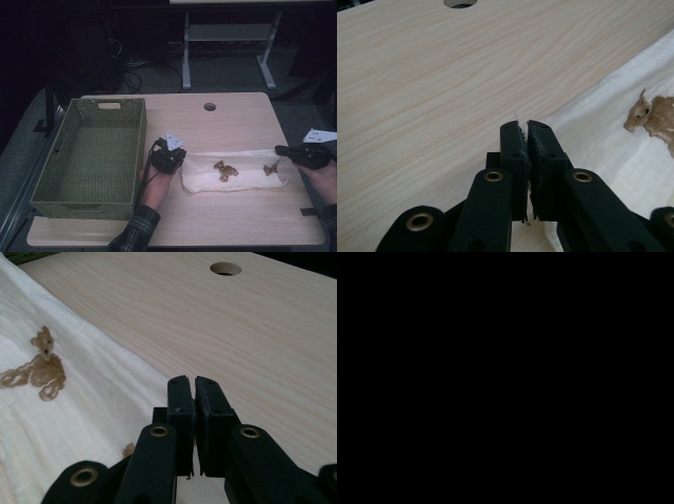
depth at the cloth at (617, 157) - 182 mm.
depth at the point at (636, 184) - 171 mm.
depth at the point at (388, 205) - 165 mm.
depth at the point at (348, 41) - 279 mm.
depth at the point at (525, 32) - 286 mm.
depth at the point at (565, 225) - 73 mm.
